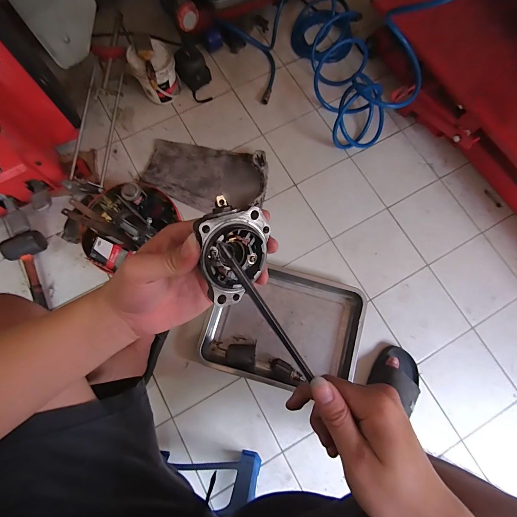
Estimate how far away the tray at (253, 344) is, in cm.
77.6
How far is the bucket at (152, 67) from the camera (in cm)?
90.7
